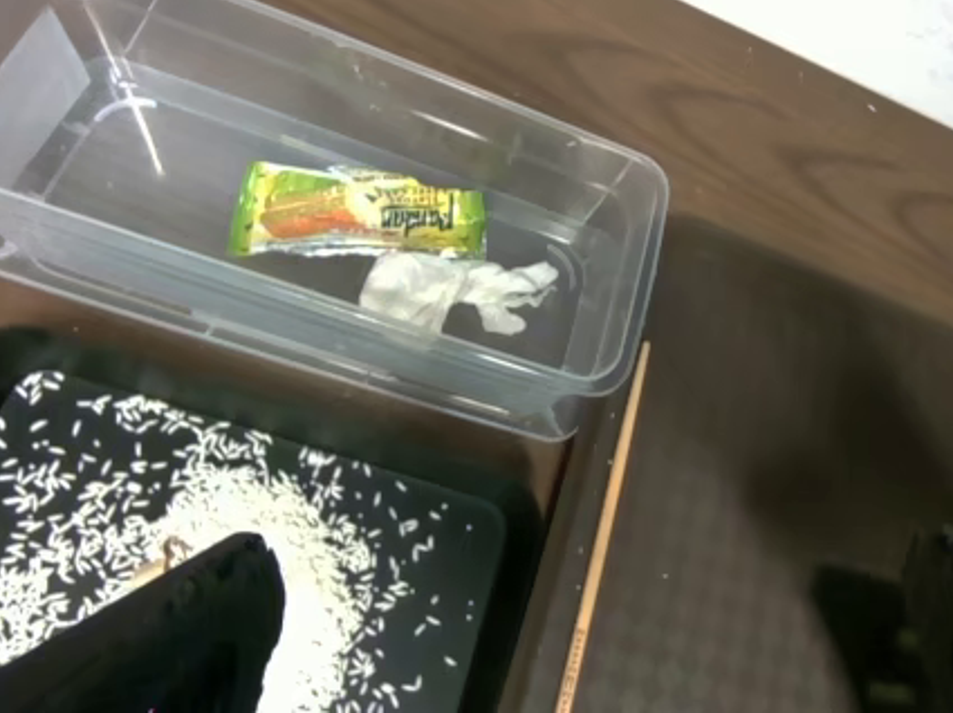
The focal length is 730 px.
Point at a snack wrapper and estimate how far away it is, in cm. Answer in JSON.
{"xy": [350, 209], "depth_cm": 41.0}
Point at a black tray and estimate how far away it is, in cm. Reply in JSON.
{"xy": [12, 353], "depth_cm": 34.6}
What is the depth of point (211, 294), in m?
0.35
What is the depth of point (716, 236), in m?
0.50
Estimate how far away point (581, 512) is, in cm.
40.1
